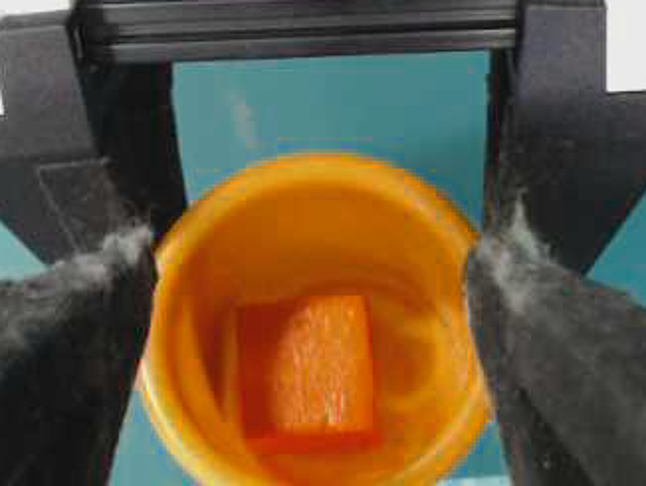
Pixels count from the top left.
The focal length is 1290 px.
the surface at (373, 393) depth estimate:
16.5 centimeters.
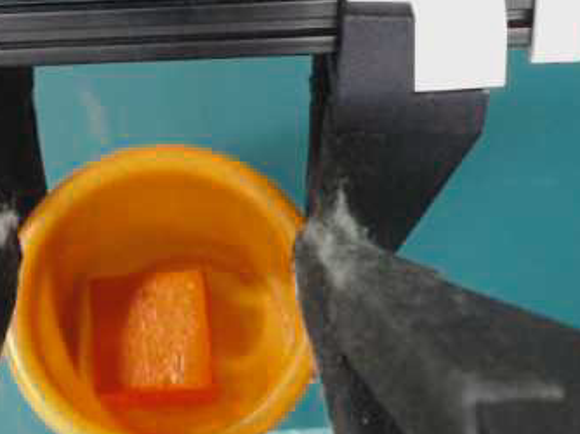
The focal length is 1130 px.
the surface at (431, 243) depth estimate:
29.0 centimeters.
